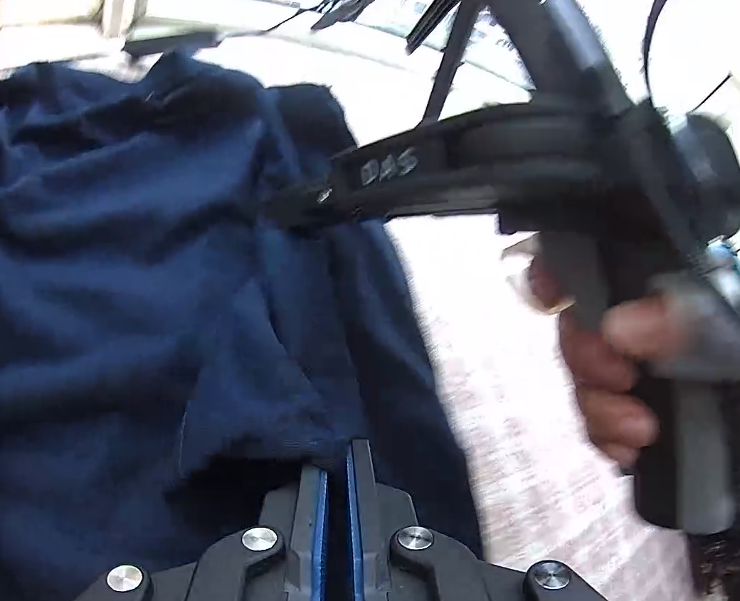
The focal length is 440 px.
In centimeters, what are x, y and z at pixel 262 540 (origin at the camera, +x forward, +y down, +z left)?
(6.6, 4.2, 1.8)

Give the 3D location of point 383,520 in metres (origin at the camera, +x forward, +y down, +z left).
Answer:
(0.078, 0.043, -0.003)

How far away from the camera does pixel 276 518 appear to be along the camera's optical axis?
0.077 metres

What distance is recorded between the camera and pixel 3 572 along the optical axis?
72mm

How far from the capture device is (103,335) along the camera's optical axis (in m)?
0.124

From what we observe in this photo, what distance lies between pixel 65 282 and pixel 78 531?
8.6 centimetres

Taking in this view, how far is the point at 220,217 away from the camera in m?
0.173

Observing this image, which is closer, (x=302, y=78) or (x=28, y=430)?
(x=28, y=430)

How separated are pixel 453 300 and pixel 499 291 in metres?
0.044

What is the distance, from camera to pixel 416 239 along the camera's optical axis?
24.7cm

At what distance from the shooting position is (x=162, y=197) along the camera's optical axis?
16.0 cm

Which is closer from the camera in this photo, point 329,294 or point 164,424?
point 164,424

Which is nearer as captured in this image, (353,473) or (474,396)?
(353,473)

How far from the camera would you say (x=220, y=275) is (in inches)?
6.25

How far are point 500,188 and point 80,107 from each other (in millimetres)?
208

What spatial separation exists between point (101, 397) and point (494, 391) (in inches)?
7.08

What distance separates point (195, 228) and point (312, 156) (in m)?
0.082

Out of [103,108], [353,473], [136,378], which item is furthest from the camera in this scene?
[103,108]

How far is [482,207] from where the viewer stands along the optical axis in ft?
0.297

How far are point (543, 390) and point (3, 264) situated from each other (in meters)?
0.271

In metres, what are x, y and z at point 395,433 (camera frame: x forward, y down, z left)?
(0.158, 0.050, -0.010)

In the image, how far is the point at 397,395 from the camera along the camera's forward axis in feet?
0.538

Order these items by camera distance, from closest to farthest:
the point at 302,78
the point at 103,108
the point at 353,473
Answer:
1. the point at 353,473
2. the point at 103,108
3. the point at 302,78
